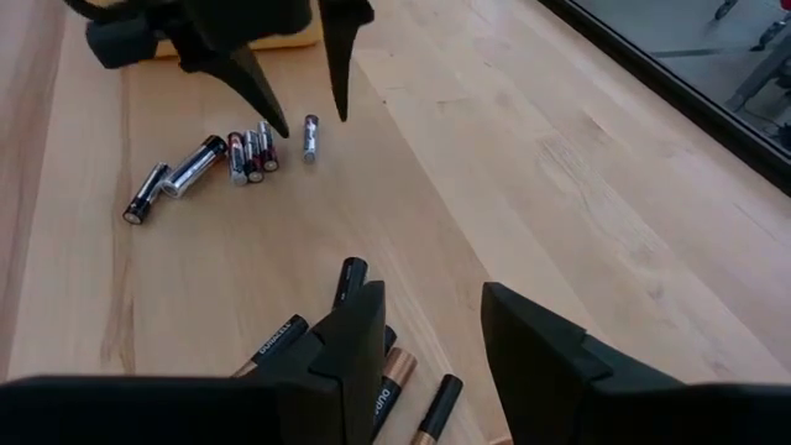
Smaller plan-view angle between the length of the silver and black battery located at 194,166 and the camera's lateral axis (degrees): 68
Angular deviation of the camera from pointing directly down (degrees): 41
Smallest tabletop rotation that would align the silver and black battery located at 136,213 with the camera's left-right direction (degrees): 88
